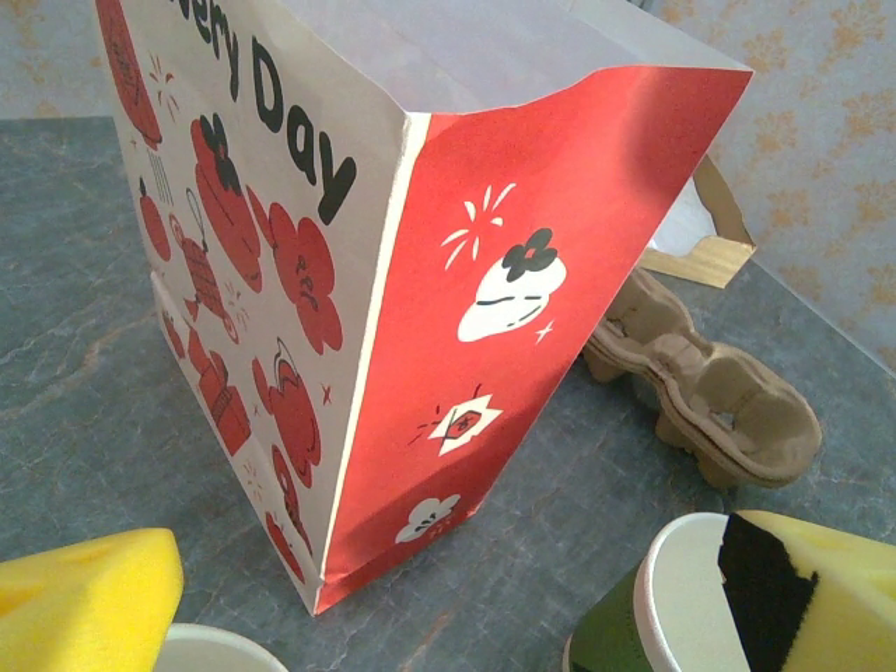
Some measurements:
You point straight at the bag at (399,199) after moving 9 millimetres left and 52 millimetres up.
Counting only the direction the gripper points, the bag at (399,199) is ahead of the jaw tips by 26 millimetres.
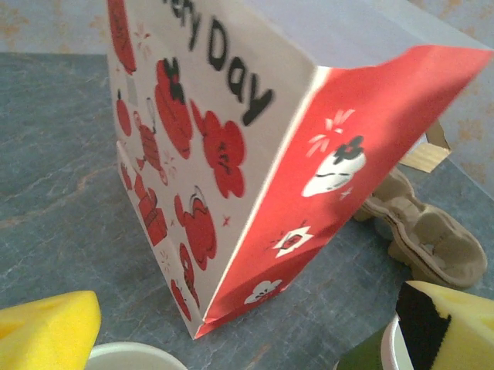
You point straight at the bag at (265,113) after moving 5 millimetres right and 50 millimetres up.
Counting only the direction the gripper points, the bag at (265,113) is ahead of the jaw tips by 29 millimetres.
